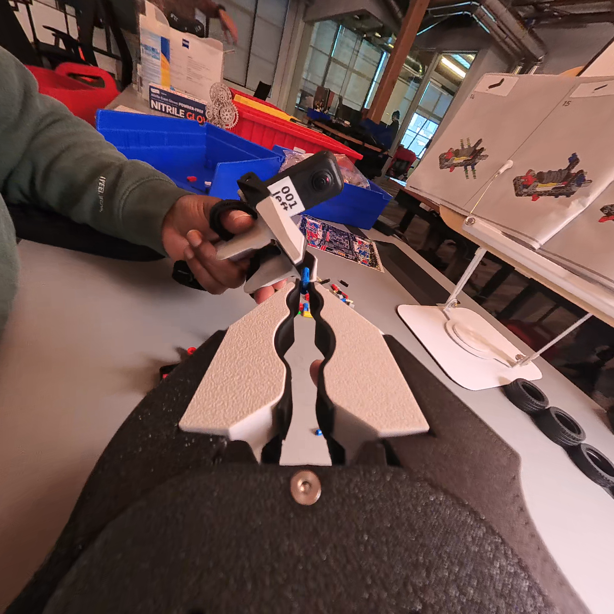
- depth at the spot at column 15, row 102 (centimeters): 23.8
- farther from camera (the spot at column 298, row 157 vs the spot at column 484, row 500): spot at column 298, row 157
- the spot at column 497, row 26 camera distance (centimeters): 333.5
- the spot at column 208, row 112 camera range (centimeters): 64.2
- the spot at column 10, row 208 distance to camera (centimeters): 27.5
- the spot at column 572, row 429 ↔ the spot at column 298, row 157 distance (centimeters): 73.1
- the spot at column 572, row 429 observed depth (centimeters): 32.0
